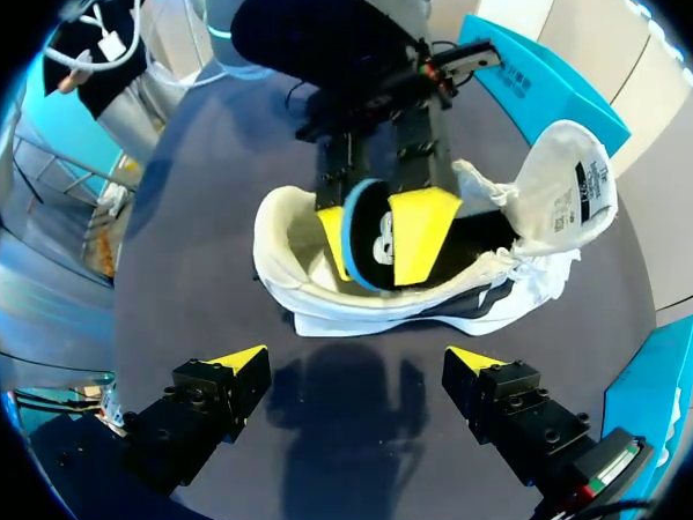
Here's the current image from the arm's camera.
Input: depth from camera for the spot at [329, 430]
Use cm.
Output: Depth: 17.0 cm.
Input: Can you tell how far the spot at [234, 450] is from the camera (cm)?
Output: Depth: 15.8 cm.
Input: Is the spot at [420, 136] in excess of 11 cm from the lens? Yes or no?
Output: no
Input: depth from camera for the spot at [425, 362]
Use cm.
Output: Close to 19.0 cm.
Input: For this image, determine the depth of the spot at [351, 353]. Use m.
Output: 0.194 m.
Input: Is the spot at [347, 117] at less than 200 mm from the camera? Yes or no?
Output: yes
